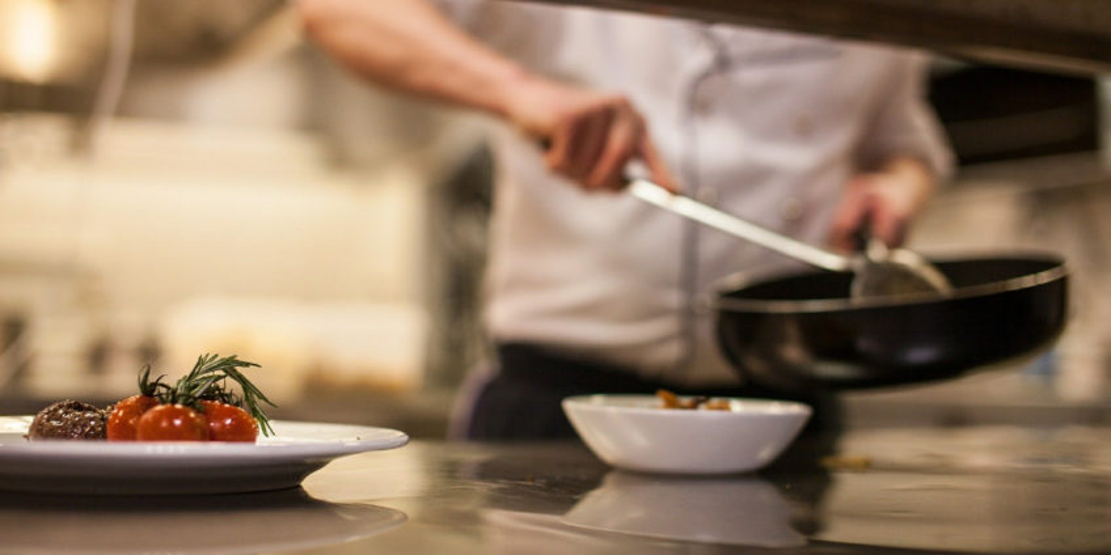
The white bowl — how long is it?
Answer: Roughly 0.5 feet.
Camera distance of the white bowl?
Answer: Roughly 3.7 feet.
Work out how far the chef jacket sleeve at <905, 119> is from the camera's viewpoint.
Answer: Roughly 6.0 feet.
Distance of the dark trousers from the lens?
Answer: Roughly 5.3 feet.
